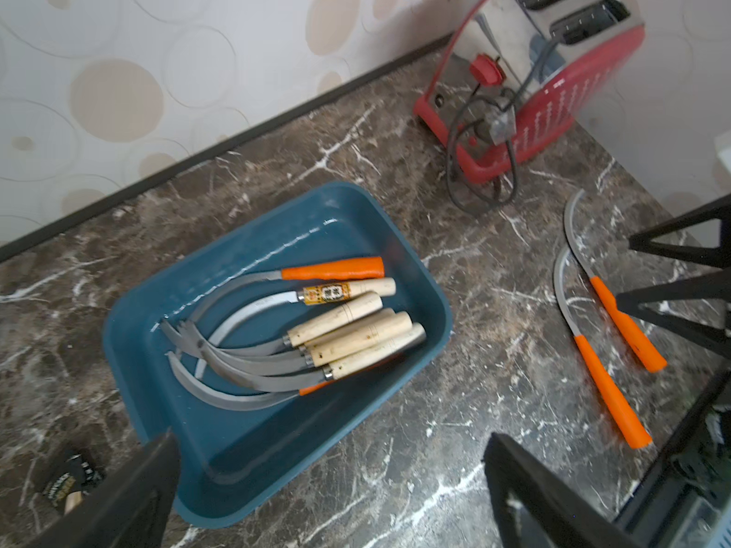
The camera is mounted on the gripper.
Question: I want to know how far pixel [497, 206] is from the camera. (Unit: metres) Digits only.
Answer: 0.553

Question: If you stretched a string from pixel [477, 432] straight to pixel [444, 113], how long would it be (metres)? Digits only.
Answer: 0.452

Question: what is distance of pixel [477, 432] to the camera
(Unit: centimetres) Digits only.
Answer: 42.7

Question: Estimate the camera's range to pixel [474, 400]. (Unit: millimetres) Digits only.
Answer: 439

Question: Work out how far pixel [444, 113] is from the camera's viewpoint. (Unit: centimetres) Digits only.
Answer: 52.6

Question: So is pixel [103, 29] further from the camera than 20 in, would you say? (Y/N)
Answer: N

